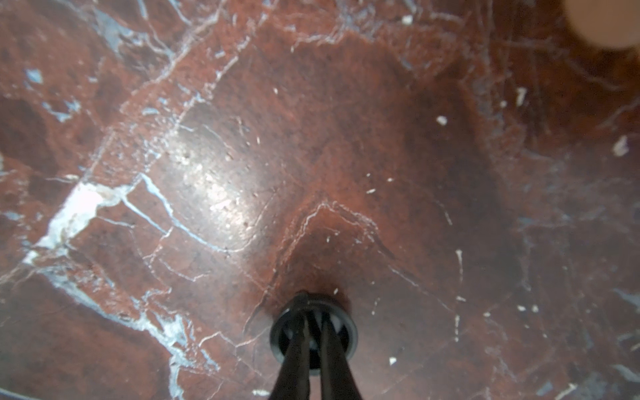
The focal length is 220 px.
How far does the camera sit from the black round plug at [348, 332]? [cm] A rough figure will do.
9 cm

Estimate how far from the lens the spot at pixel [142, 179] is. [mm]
80 mm

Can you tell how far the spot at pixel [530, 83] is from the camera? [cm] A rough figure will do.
7 cm

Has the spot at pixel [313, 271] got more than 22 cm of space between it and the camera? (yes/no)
No

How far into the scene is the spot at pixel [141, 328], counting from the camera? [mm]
98 mm

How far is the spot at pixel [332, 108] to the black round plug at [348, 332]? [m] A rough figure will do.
0.08 m

